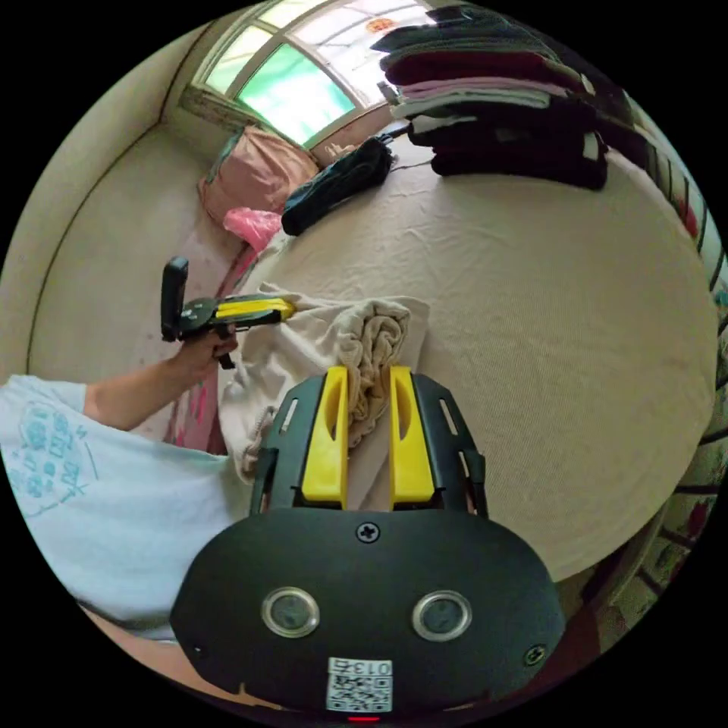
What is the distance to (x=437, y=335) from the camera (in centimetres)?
25.3

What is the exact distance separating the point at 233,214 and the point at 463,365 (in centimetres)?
147.6

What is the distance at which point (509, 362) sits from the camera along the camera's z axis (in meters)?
0.193

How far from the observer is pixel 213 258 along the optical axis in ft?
6.577

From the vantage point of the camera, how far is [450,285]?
264 millimetres

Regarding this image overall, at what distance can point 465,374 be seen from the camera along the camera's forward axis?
21.8 cm

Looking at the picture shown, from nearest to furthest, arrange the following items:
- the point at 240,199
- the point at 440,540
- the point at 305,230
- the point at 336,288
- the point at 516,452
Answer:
the point at 440,540 → the point at 516,452 → the point at 336,288 → the point at 305,230 → the point at 240,199

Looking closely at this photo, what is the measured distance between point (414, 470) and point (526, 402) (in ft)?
0.580

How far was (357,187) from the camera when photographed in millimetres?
492

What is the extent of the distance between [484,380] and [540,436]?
0.082m

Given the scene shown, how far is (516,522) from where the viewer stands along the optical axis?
13.7 cm

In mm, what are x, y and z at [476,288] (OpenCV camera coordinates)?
(147, -108, 241)

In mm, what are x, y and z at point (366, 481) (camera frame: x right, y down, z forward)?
(4, 128, 228)

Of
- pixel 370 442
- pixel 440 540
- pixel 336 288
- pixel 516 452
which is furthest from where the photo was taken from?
pixel 336 288

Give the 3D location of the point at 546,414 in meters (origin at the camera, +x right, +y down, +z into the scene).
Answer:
(0.176, 0.041, 0.156)

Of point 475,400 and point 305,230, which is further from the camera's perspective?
point 305,230

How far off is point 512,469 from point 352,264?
43.1 centimetres

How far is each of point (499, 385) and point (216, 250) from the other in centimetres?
303.5

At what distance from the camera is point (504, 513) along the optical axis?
0.147 meters

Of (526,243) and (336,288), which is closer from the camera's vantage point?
(526,243)

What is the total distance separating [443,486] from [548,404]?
180 millimetres

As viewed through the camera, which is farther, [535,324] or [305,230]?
[305,230]

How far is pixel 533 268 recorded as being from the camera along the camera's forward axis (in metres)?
0.200
